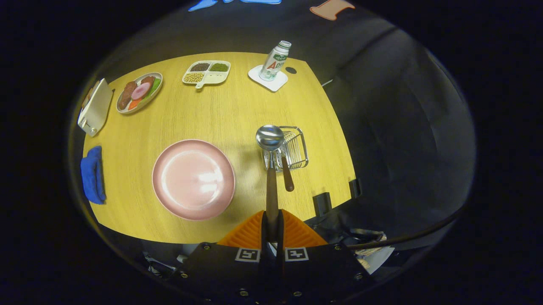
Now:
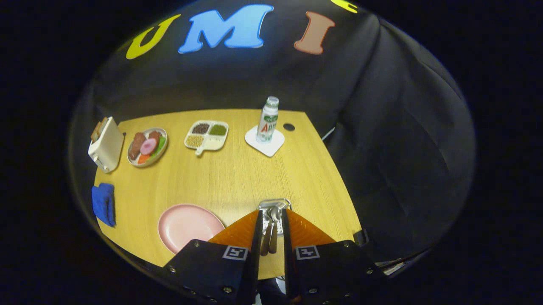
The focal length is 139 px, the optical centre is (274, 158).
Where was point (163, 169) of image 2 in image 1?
[157, 109]
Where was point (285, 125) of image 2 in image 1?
[287, 68]
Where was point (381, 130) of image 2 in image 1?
[379, 91]
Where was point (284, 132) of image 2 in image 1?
[287, 74]
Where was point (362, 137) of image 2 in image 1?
[360, 93]
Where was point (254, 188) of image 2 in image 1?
[258, 121]
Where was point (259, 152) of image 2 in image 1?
[263, 86]
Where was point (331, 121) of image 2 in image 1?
[331, 73]
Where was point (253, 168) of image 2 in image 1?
[257, 102]
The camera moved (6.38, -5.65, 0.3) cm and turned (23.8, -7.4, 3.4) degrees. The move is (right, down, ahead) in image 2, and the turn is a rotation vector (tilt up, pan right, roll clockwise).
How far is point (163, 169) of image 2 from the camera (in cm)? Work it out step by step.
In image 1: (157, 109)
Lens distortion: too large to triangulate
Depth by eye ≈ 35.2 cm
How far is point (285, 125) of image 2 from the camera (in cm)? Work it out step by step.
In image 1: (287, 68)
Lens distortion: too large to triangulate
Depth by eye ≈ 66.0 cm
